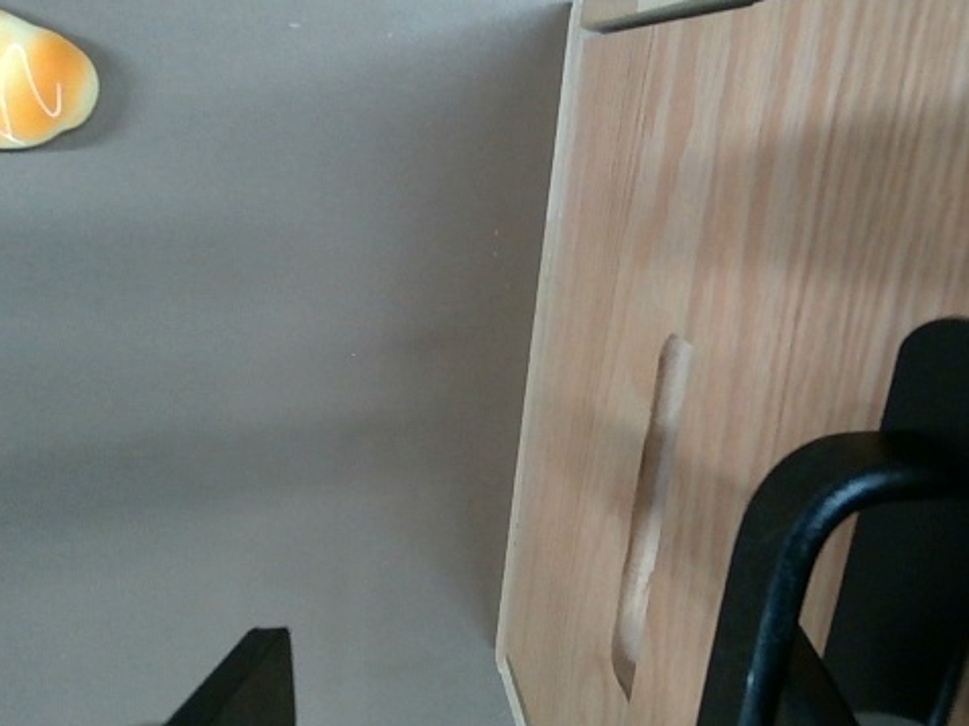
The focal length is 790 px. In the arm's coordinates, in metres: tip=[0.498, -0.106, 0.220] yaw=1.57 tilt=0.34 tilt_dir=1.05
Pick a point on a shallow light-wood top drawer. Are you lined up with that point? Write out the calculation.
Shallow light-wood top drawer: at (815, 297)
Where the gripper would land: (409, 316)
Offset right in the picture ≈ 0.071 m
Offset up in the picture ≈ 0.056 m
Picture right, in the arm's axes = (cos(yaw), sin(yaw)) = (cos(1.57), sin(1.57)) = (0.001, 1.000)
Picture up, in the arm's axes = (-sin(yaw), cos(yaw)) = (-1.000, 0.001)
Move = offset right · picture right + offset up · picture up = 0.071 · (0.001, 1.000) + 0.056 · (-1.000, 0.001) = (-0.056, 0.071) m
Target = tip + move = (0.498, -0.106) + (-0.056, 0.071) = (0.442, -0.035) m
Length of the move = √((-0.056)² + 0.071²) = 0.090 m
Lined up (within 0.02 m)? 0.090 ≥ 0.02, so no
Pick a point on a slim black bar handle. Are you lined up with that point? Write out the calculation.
Slim black bar handle: at (941, 474)
Where the gripper would land: (409, 316)
Offset right in the picture ≈ 0.062 m
Offset up in the picture ≈ 0.041 m (measured parallel to the ground, though from here the point appears below the landing spot)
Picture right, in the arm's axes = (cos(yaw), sin(yaw)) = (cos(1.57), sin(1.57)) = (0.001, 1.000)
Picture up, in the arm's axes = (-sin(yaw), cos(yaw)) = (-1.000, 0.001)
Move = offset right · picture right + offset up · picture up = 0.062 · (0.001, 1.000) + 0.041 · (-1.000, 0.001) = (-0.041, 0.062) m
Target = tip + move = (0.498, -0.106) + (-0.041, 0.062) = (0.457, -0.044) m
Length of the move = √((-0.041)² + 0.062²) = 0.074 m
Lined up (within 0.02 m)? 0.074 ≥ 0.02, so no
